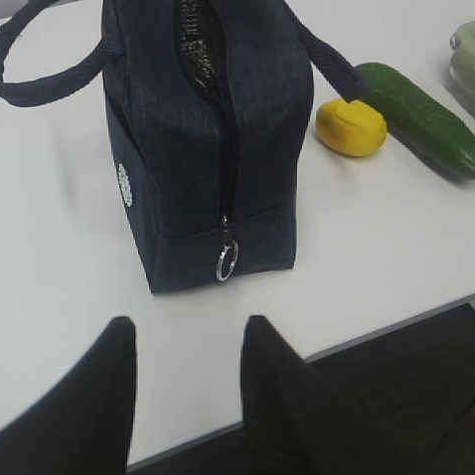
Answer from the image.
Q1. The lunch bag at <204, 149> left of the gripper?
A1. Nope

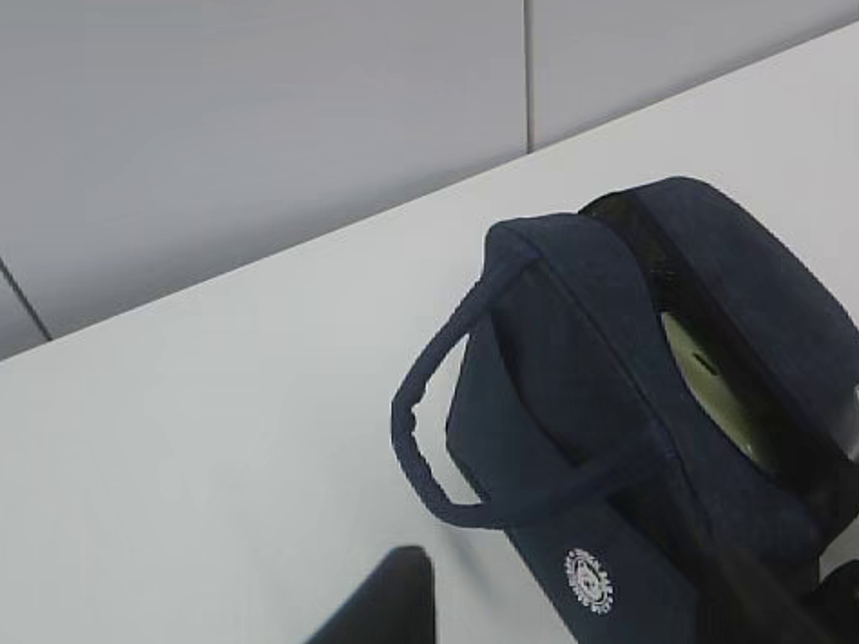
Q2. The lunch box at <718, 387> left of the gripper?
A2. Nope

